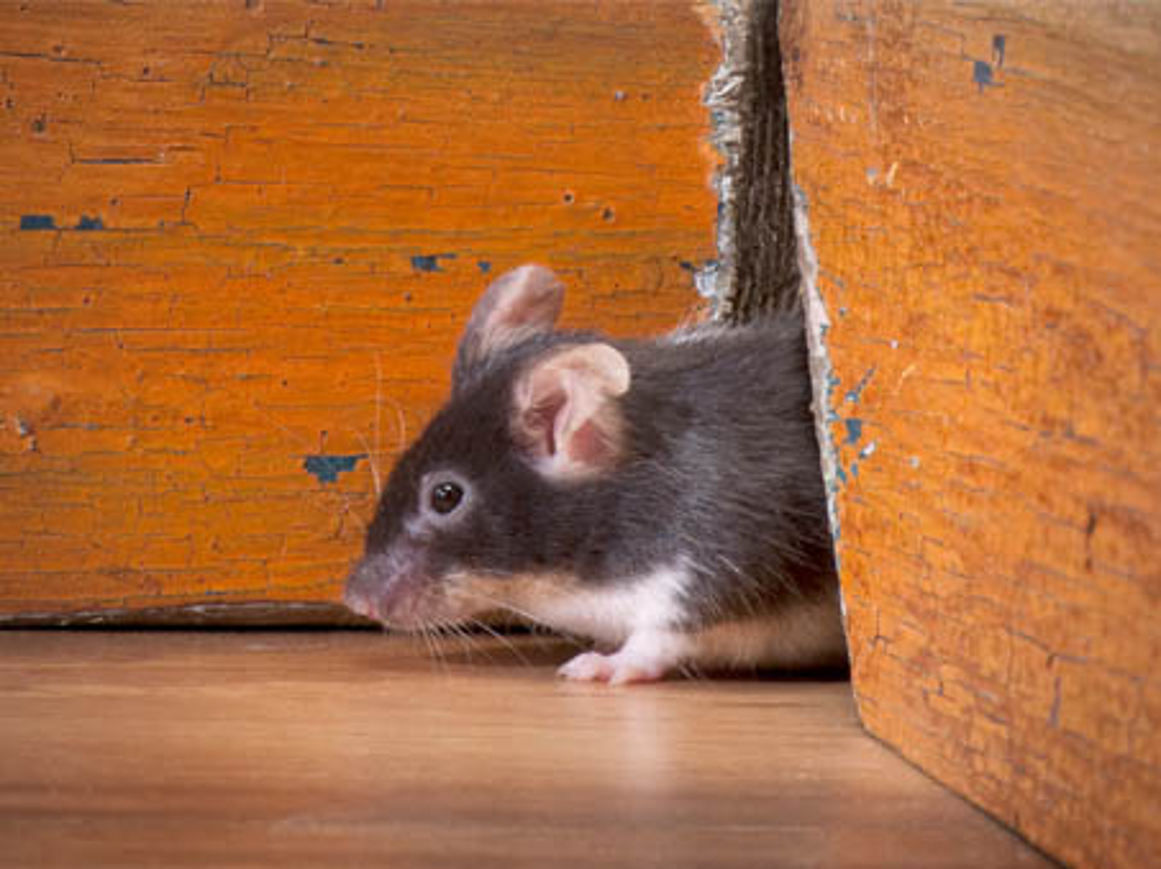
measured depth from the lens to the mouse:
9 inches
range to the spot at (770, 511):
9 inches
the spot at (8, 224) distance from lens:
10 inches
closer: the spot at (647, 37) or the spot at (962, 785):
the spot at (962, 785)
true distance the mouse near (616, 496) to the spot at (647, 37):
2 inches
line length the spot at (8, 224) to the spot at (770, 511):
3 inches
